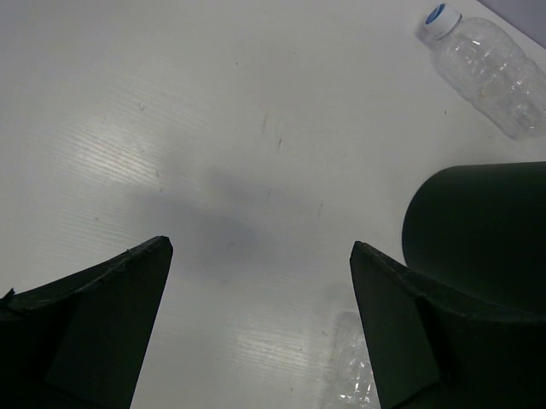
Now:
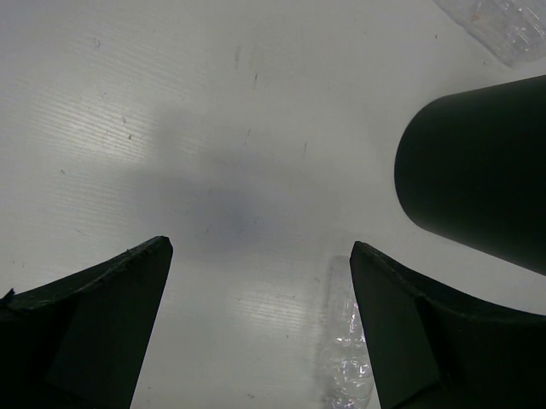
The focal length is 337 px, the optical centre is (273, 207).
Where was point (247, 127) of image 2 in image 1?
[268, 186]
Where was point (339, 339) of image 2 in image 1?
[343, 396]
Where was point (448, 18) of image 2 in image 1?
[457, 95]
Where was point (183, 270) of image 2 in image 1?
[197, 317]
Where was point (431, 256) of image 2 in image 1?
hidden
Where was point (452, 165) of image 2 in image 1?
[459, 236]
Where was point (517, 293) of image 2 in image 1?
hidden
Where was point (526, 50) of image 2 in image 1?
[530, 127]
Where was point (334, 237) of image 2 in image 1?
[343, 293]
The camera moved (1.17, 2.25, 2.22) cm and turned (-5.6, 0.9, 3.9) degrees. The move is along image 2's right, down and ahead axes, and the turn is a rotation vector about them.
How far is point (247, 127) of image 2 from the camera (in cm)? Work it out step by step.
In image 1: (268, 186)
Lens distortion: small
Without the rotation = (268, 186) rotated by (5.6, -0.9, -3.9) degrees = (260, 153)
Parallax in y = 153 − 127 = 26 px
Pixels from centre = 153 − 207 = -54 px
Depth = (focal length × move down − pixels from centre × move ahead) ÷ parallax = (337 × 2.25 − (-54) × 2.22) ÷ 26 = (758.25 − (-119.88)) ÷ 26 = 878.13 ÷ 26 = 33.8 cm
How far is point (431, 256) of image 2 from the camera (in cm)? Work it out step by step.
In image 1: hidden, so can't triangulate
Estimated depth ≈ 44.1 cm
